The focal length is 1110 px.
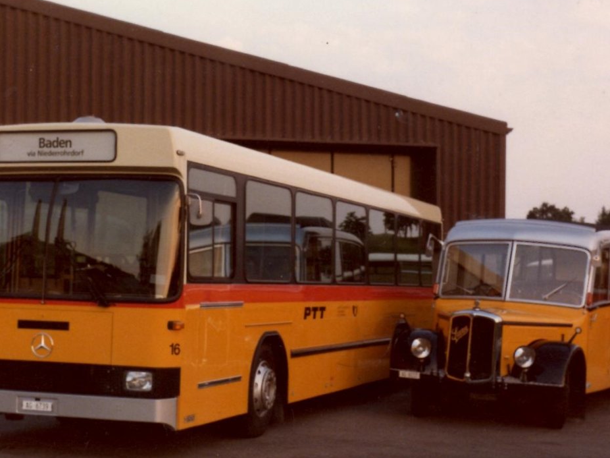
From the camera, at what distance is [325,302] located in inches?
528

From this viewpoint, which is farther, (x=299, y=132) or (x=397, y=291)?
(x=299, y=132)

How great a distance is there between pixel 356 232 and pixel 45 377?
604 centimetres

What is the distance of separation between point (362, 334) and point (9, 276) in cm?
619

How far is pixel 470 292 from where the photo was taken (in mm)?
14123

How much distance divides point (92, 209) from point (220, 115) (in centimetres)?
1145

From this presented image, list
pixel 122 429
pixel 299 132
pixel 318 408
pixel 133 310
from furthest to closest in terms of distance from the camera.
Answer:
1. pixel 299 132
2. pixel 318 408
3. pixel 122 429
4. pixel 133 310

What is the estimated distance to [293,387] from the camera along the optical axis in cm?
1231

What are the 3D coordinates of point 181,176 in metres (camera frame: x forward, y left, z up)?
(9.72, 1.08, 0.46)

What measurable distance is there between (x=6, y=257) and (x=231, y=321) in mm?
2215

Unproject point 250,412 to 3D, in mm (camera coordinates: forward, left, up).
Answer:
(11227, 555, -1864)

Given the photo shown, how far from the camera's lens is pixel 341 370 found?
1409 centimetres

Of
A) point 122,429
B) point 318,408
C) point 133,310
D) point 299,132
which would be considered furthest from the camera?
point 299,132

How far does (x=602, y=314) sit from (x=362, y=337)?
314cm

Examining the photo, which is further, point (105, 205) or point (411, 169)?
point (411, 169)

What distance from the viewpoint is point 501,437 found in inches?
478

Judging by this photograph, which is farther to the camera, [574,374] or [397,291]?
[397,291]

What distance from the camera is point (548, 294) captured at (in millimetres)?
13612

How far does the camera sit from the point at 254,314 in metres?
11.3

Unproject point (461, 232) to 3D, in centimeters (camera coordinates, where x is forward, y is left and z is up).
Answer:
(1470, -207, -4)

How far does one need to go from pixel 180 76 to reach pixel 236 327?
35.5 feet

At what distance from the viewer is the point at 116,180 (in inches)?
383

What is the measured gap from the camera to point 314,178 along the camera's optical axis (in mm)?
13381
